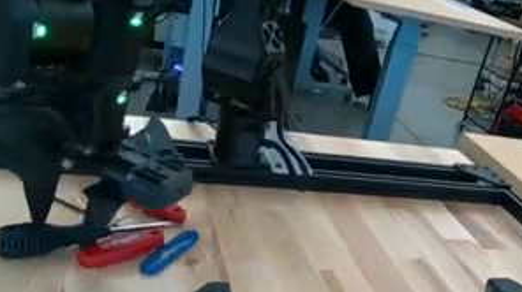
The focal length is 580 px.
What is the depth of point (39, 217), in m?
0.463
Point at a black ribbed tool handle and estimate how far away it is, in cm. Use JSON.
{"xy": [25, 240], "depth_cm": 45.3}
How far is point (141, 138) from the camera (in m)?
0.629
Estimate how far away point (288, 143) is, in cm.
71.7
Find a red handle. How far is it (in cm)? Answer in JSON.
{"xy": [119, 248], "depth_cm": 48.0}
